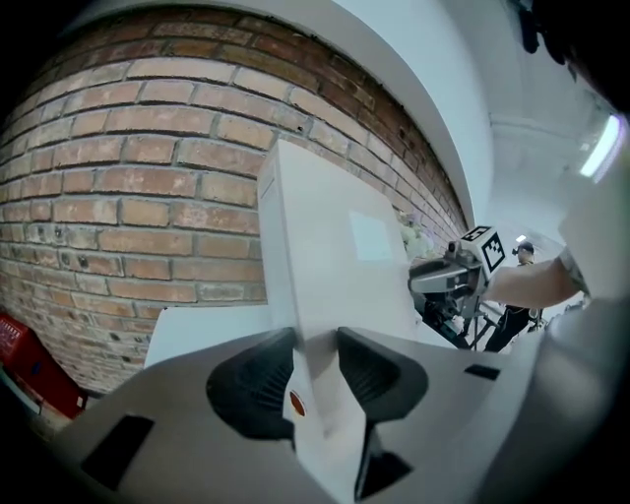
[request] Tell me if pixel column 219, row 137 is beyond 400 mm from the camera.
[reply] no
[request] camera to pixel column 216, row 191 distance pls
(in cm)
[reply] 25.0
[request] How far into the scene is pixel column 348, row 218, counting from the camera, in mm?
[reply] 132
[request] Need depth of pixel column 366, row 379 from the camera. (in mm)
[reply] 65
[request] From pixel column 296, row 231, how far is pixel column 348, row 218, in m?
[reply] 0.054
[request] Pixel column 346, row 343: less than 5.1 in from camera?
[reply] yes
